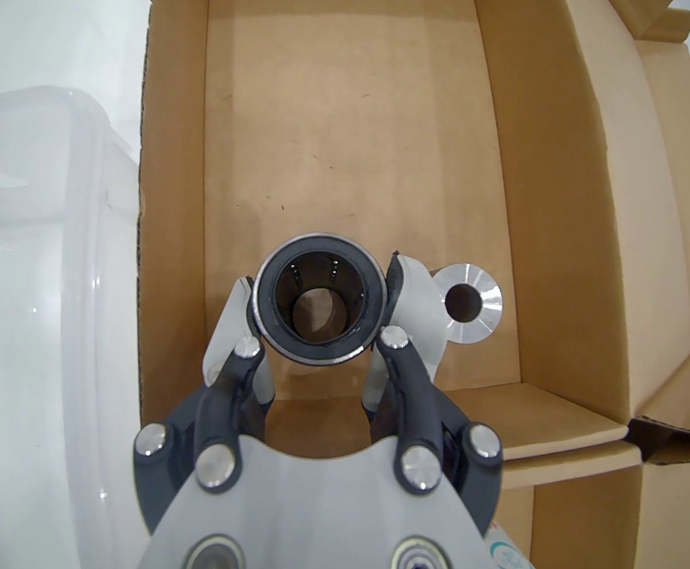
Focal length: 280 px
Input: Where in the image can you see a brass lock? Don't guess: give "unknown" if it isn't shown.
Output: unknown
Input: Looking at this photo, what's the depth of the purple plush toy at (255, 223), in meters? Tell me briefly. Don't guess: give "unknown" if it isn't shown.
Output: unknown
